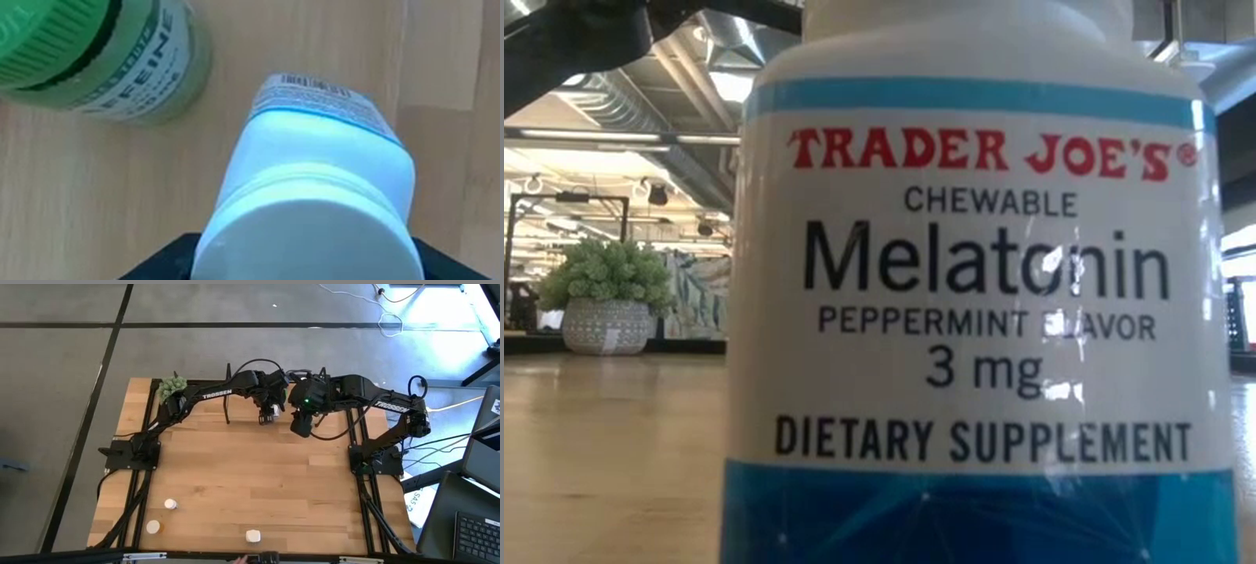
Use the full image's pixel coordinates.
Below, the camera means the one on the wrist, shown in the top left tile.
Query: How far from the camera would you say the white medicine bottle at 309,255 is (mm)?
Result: 85 millimetres.
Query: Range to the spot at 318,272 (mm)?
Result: 85 millimetres.
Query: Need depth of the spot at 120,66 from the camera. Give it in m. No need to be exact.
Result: 0.12 metres.
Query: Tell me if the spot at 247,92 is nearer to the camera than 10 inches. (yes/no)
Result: Yes.
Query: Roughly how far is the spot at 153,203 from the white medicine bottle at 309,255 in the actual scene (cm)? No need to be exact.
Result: 11 centimetres.
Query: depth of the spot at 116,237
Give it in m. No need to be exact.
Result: 0.19 metres.
